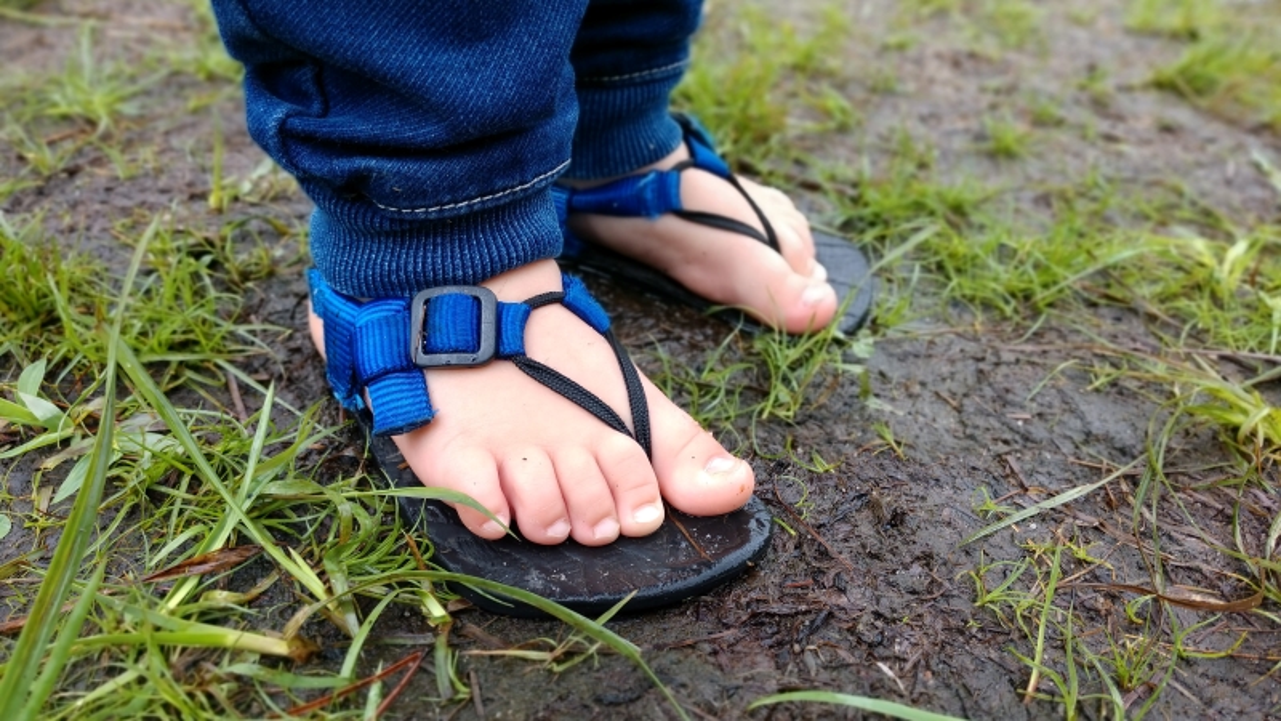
[request] Across, is the sandal at (509, 559) bigger than 9 centimeters?
[reply] no
[request] What's the depth of the black rubber sole at (590, 567) in this frame, in centimetres?
[reply] Estimated at 25.6 centimeters.
